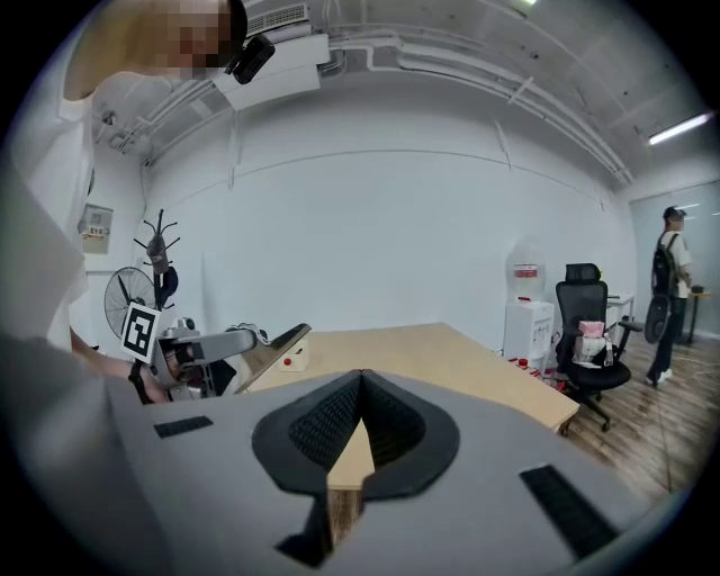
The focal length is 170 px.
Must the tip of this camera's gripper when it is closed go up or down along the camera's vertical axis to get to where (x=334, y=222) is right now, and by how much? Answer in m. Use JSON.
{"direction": "up", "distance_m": 0.527}

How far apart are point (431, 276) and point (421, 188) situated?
0.691m

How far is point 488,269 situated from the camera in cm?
118.9

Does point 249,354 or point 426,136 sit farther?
point 426,136

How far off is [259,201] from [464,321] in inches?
76.19

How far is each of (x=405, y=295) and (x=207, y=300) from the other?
69.24 inches

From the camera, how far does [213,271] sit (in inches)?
49.30

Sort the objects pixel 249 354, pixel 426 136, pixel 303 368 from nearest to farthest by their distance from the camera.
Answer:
pixel 249 354 → pixel 303 368 → pixel 426 136

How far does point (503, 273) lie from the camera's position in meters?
1.186

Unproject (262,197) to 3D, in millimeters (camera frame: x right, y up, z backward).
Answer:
(-827, 744, -1215)

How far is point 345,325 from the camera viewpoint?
123.3 centimetres

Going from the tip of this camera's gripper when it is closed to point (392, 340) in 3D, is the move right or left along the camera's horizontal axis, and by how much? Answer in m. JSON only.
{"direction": "right", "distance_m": 0.190}

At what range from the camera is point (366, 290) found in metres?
1.219

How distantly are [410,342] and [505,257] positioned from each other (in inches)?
44.85

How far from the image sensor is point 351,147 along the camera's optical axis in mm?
1181

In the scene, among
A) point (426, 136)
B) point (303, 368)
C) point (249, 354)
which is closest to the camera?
point (249, 354)

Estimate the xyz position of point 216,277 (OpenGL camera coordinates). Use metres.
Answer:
(-1.297, 0.078, -1.253)

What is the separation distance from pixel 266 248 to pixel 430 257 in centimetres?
127.0

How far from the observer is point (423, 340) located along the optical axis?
3.026 feet

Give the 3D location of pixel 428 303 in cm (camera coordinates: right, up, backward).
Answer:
(49.6, -12.8, -121.2)

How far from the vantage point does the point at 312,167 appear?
119.5 centimetres

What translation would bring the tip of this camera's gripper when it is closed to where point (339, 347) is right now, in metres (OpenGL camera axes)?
(-0.119, -0.294, -0.824)

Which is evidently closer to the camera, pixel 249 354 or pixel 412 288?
pixel 249 354

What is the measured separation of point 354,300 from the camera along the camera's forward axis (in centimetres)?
122.4

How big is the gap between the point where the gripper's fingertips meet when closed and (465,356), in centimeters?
78.2

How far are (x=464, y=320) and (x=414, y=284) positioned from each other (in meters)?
0.507
